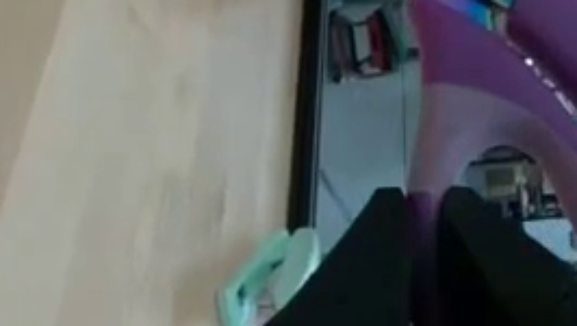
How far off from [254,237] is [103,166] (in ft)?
0.621

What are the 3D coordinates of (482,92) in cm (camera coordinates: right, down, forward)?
(3.1, -1.1, 11.0)

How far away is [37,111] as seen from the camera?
0.310 metres

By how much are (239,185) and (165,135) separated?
0.105 m

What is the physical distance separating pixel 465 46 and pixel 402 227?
0.037m

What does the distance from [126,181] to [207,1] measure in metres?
0.163

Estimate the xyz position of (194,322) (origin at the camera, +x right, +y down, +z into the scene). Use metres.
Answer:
(-0.053, 0.091, 0.426)

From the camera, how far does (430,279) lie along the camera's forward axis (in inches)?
3.73

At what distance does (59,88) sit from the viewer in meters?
0.325

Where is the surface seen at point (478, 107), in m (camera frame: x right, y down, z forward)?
(0.030, -0.009, 0.109)

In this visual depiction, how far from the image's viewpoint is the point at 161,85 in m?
0.412

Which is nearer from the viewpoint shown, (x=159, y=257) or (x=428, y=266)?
(x=428, y=266)

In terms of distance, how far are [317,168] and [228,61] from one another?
5.78 inches

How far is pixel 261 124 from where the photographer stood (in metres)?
0.554

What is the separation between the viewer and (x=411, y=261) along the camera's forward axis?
0.263 feet

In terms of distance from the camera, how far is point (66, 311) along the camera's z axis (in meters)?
0.318

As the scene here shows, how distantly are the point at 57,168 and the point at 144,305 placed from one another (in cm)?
9.5

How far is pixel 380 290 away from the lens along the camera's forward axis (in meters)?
0.073

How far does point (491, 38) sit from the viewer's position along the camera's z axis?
0.112 metres

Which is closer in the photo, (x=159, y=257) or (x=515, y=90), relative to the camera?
(x=515, y=90)
